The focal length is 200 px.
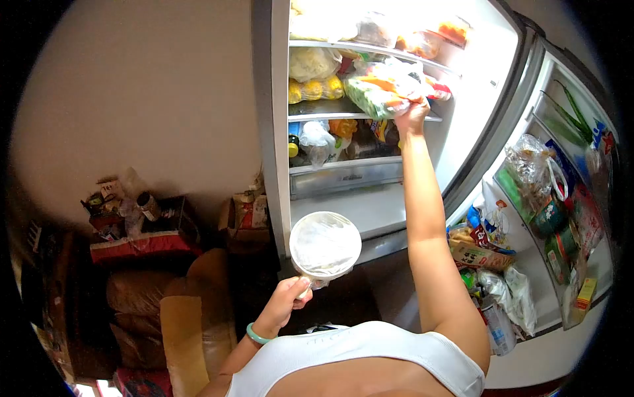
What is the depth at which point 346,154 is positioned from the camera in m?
0.645

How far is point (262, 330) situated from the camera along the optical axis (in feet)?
1.058

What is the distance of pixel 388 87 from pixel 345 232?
1.036 ft

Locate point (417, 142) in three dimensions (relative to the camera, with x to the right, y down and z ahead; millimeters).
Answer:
(206, -105, 357)

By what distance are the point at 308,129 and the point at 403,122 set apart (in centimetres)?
19.4

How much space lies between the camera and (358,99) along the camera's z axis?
34.8 centimetres

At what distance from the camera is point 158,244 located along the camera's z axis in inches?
33.07

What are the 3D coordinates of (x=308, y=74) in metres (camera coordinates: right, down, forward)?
(-0.012, -0.245, 0.357)

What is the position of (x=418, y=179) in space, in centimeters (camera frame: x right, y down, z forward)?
(19.8, -3.2, 34.9)

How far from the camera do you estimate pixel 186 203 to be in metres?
0.944

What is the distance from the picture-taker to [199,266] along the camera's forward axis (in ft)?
2.423

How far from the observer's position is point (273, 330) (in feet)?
1.078

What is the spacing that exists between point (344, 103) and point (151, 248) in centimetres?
114.8

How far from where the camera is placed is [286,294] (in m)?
0.348

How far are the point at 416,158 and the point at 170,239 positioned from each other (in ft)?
3.722

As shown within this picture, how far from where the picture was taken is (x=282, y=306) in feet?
1.103

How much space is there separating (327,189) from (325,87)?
10.58 inches
